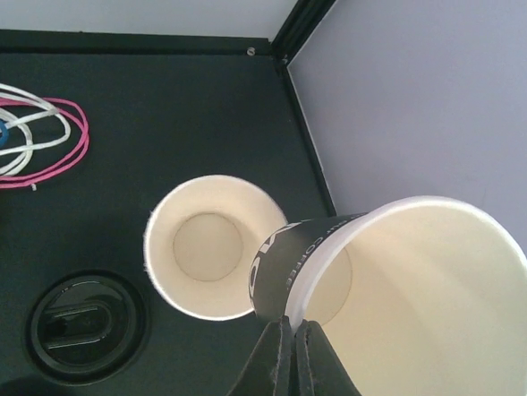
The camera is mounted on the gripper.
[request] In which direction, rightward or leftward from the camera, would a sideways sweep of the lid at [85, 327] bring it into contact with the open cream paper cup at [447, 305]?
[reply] Rightward.
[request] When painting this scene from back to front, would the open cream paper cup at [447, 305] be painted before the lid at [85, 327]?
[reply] No.
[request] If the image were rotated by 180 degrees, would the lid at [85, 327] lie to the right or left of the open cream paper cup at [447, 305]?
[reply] Right.
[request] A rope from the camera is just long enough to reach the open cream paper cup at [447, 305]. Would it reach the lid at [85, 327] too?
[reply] No.
